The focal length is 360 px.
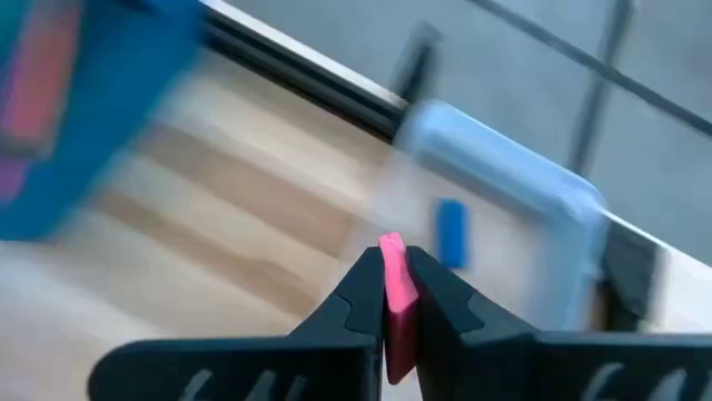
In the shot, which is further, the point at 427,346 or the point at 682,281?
the point at 682,281

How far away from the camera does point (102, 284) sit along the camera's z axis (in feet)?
0.695

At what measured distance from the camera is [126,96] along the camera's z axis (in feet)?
0.811

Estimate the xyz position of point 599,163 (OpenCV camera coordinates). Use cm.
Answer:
(94.9, -15.1, 143.1)

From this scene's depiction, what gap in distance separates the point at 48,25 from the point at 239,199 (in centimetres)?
18.1

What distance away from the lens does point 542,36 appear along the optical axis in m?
1.591

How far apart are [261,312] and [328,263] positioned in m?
0.052

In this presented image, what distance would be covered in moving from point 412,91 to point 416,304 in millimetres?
232

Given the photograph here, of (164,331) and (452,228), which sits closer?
(164,331)

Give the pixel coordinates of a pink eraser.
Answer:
(394, 292)

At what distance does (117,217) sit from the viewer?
22.5cm

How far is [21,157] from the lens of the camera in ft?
0.731

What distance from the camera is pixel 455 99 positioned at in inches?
54.83

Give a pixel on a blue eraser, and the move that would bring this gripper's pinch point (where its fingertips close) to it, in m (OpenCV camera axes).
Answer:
(450, 232), offset (0.052, 0.004, 0.146)

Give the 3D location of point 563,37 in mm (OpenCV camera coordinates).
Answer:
(912, -742, 1618)

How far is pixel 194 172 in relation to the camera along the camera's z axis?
0.797 feet

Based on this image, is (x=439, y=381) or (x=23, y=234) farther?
(x=23, y=234)

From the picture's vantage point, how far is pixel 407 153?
27.2 centimetres

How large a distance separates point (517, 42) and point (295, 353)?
180.6 cm
